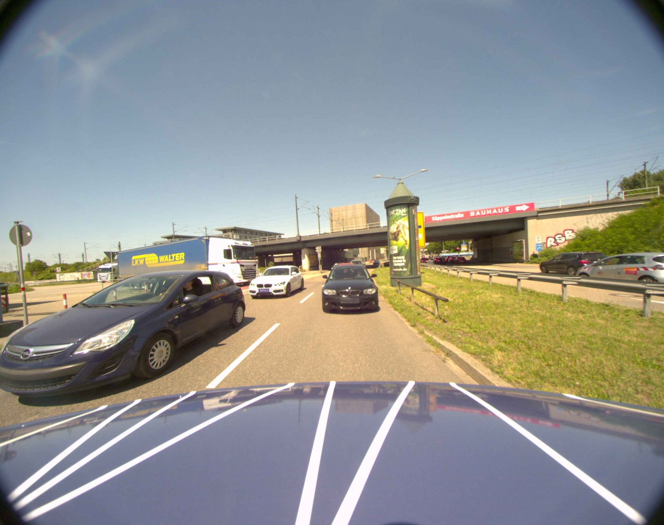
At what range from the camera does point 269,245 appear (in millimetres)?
53019

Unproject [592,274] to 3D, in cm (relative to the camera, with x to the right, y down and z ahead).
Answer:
(1256, 46, 1127)

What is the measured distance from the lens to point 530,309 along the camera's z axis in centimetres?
687

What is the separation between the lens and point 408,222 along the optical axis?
11102mm

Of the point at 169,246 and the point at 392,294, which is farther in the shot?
the point at 169,246

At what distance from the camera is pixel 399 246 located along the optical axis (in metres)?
11.2

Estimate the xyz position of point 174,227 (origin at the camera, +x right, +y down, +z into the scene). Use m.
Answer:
(-44.51, -10.48, 65.37)

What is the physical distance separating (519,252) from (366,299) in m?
36.5

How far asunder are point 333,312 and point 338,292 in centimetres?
58

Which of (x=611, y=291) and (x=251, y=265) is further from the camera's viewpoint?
(x=251, y=265)

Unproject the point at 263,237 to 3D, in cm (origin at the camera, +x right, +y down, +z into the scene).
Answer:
(-1527, -603, 5078)

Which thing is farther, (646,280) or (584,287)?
(646,280)

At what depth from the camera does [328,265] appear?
5809 centimetres

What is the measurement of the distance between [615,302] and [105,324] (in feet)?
44.5

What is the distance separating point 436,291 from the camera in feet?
33.1

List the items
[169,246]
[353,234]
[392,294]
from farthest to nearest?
[353,234]
[169,246]
[392,294]

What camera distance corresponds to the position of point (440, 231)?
1439 inches

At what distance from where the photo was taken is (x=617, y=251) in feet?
70.8

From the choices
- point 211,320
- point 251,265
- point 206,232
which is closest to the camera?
point 211,320

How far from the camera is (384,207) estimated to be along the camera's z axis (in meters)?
11.7

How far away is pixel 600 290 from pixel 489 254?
4777cm

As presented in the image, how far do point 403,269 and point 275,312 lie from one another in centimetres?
638

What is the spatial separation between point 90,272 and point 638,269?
111 m
